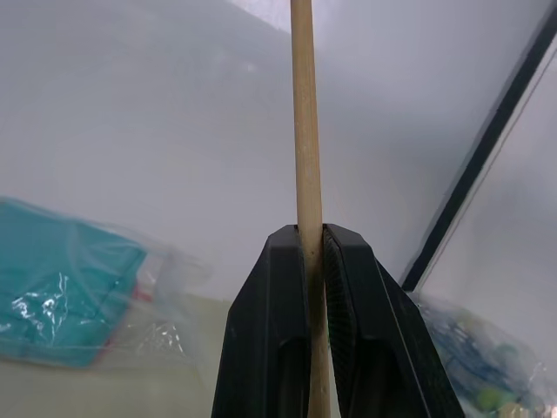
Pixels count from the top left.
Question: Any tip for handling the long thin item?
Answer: Grip firmly, avoid bending it

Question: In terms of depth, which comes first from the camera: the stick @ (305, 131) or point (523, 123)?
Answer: The stick @ (305, 131), I think.

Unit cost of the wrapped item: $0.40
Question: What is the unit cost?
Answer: The unit cost is $0.40.

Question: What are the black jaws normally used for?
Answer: Gripping and holding objects

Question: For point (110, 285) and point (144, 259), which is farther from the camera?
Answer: That would be point (144, 259).

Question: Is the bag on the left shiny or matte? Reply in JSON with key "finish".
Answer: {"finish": "shiny"}

